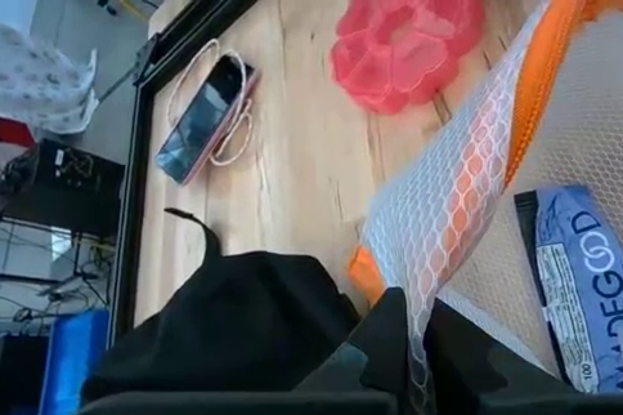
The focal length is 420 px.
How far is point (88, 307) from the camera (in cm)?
253.1
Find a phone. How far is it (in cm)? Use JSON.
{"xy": [182, 156], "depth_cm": 45.5}
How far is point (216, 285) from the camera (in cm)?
28.4
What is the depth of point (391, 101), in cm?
30.8
